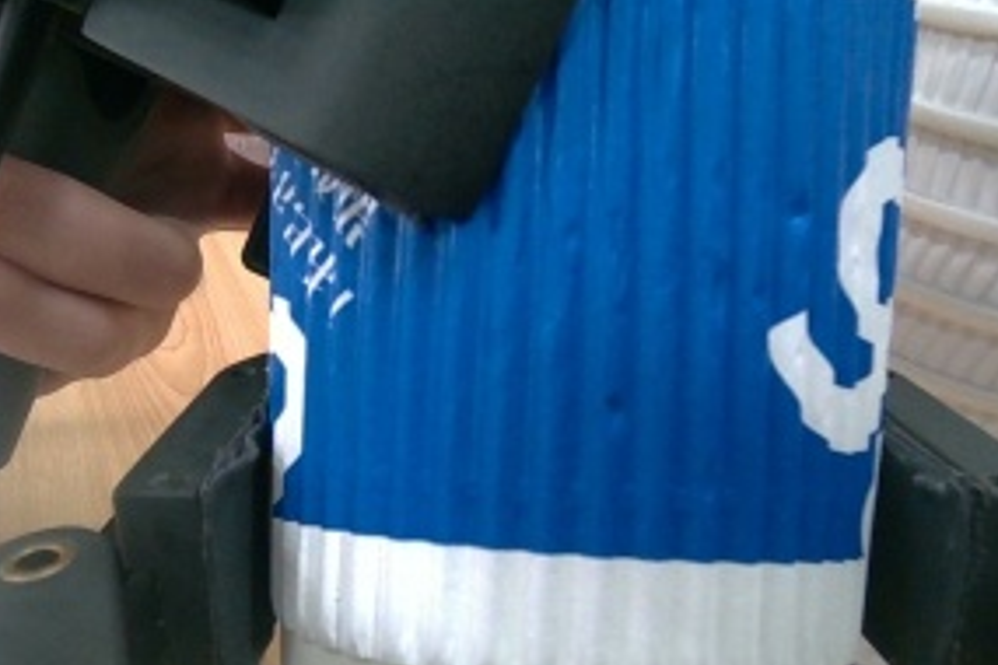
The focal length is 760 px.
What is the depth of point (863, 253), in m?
0.065
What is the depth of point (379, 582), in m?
0.064
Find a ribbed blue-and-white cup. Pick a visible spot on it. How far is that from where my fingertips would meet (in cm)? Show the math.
Where the fingertips would meet: pixel (545, 414), depth ≈ 11.2 cm
Ribbed blue-and-white cup: pixel (576, 383), depth ≈ 6.0 cm
Ahead = object depth - fingertip depth = 6.0 - 11.2 = -5.2 cm
Right of the fingertips ≈ -0.2 cm
Down from the fingertips ≈ -0.6 cm
Total distance = √(ahead² + right² + down²) = √((-5.2)² + (-0.2)² + (-0.6)²) = 5.2 cm
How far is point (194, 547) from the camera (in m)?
0.067
